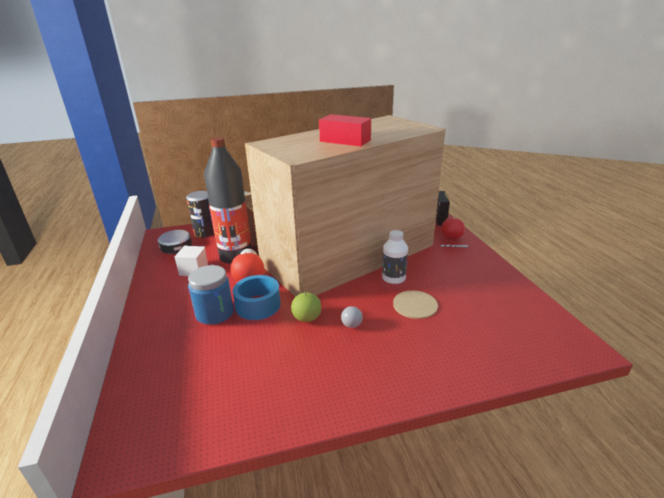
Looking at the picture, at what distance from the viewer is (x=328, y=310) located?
902mm

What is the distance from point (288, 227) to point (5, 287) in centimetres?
215.7

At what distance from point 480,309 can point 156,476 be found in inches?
26.40

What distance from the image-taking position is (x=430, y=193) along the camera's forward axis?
1045 millimetres

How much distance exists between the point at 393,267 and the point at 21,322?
191.9cm

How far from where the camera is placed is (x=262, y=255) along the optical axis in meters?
1.041

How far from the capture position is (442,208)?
121.2 centimetres

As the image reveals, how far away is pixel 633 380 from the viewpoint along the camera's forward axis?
1.586 m

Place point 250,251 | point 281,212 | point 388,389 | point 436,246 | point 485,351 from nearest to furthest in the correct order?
point 388,389, point 485,351, point 281,212, point 250,251, point 436,246

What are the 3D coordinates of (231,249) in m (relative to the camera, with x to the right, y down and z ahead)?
(-0.255, 0.001, 1.059)

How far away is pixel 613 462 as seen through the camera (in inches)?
51.38

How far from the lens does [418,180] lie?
39.38 inches

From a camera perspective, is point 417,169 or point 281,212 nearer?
point 281,212

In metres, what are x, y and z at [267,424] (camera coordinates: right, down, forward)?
(-0.101, 0.276, 0.658)

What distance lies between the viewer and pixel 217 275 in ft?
2.779

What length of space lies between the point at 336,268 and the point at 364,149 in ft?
0.890

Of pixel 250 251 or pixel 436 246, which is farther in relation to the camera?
pixel 436 246
